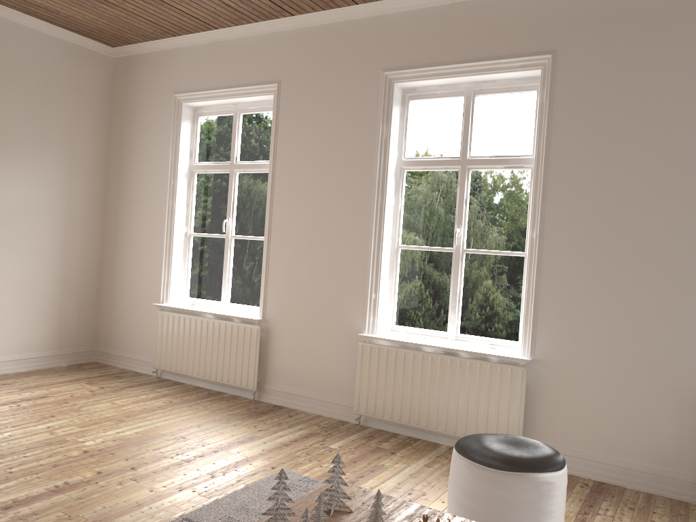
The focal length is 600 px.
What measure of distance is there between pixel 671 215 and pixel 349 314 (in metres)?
2.23

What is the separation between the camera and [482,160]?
4.20m

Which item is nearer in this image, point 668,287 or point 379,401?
point 668,287

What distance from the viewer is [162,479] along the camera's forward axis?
10.4 ft

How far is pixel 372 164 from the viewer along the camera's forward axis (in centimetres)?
446

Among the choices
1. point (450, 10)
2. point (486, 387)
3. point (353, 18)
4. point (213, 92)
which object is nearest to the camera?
point (486, 387)

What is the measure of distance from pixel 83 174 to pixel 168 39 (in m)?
1.52

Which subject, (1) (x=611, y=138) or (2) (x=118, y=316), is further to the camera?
(2) (x=118, y=316)

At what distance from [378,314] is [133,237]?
8.89 feet

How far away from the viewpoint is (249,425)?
423 centimetres

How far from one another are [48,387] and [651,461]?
440 cm

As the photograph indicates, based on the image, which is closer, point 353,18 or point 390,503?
point 390,503

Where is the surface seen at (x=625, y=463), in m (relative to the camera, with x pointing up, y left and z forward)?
(-1.18, -1.63, 3.53)

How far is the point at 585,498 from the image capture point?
330cm

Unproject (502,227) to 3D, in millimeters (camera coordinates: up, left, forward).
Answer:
(232, -1066, 4156)

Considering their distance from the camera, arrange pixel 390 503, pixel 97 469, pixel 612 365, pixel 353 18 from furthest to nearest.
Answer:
1. pixel 353 18
2. pixel 612 365
3. pixel 97 469
4. pixel 390 503

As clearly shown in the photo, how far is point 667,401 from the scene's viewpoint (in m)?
3.44

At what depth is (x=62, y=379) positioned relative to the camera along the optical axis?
5.17 meters

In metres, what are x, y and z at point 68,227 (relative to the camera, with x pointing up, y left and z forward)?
(0.32, 2.63, 5.69)

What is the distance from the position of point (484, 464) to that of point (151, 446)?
2.09 meters

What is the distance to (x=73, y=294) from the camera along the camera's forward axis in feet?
18.9

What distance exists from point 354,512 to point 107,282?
4499 mm

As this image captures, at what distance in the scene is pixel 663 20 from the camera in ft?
11.5
